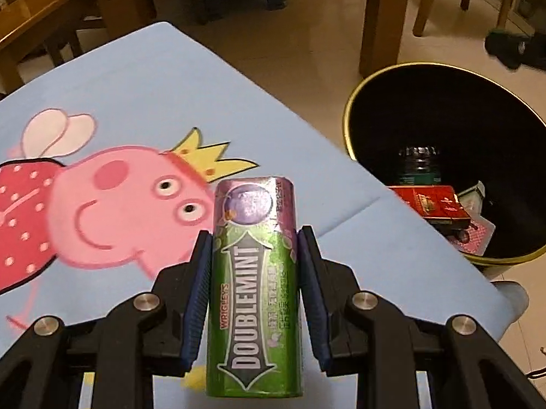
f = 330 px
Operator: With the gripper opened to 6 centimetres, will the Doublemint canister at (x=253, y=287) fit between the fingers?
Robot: yes
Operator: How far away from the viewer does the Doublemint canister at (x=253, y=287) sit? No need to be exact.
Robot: 9 centimetres
